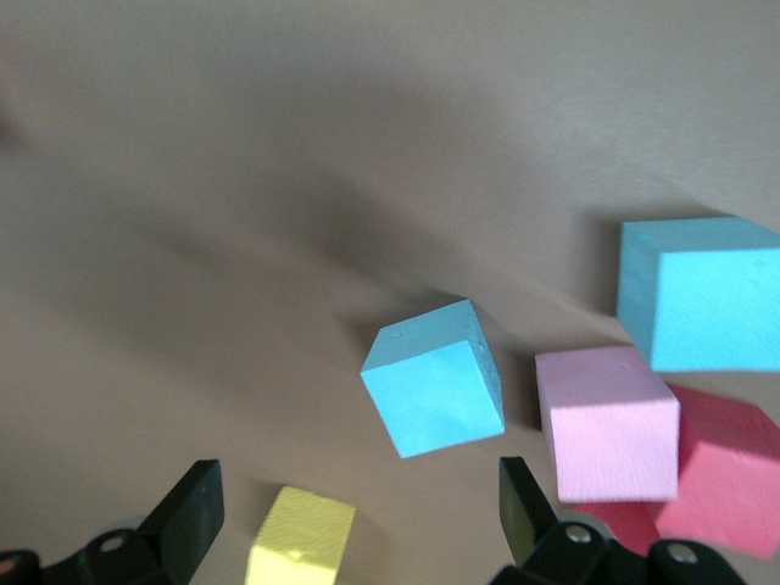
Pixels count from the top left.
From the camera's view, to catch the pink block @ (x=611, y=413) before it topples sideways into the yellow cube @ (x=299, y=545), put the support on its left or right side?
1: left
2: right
1

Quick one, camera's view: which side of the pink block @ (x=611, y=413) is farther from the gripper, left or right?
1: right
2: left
1

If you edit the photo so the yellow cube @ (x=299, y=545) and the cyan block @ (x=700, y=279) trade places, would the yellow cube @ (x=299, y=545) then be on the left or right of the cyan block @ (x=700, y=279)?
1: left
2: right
2

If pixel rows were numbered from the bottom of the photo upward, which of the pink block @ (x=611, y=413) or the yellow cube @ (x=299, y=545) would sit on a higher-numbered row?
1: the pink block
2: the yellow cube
1

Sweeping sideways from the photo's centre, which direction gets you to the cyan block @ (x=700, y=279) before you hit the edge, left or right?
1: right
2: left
1

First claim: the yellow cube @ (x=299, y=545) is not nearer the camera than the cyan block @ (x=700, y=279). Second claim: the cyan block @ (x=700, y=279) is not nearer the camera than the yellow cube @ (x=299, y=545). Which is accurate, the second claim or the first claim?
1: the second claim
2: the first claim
2

